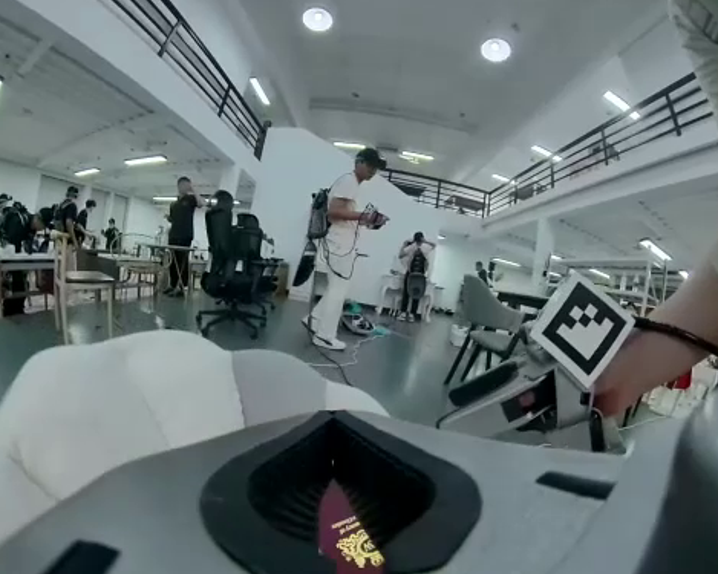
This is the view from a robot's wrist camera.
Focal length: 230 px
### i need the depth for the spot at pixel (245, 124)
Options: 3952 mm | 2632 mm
3952 mm

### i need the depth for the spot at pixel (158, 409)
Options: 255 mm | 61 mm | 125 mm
255 mm

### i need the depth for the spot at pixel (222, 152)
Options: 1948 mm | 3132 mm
3132 mm

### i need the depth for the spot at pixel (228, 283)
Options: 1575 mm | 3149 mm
1575 mm

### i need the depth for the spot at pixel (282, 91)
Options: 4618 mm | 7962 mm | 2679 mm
4618 mm

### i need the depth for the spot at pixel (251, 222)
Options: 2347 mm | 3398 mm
2347 mm

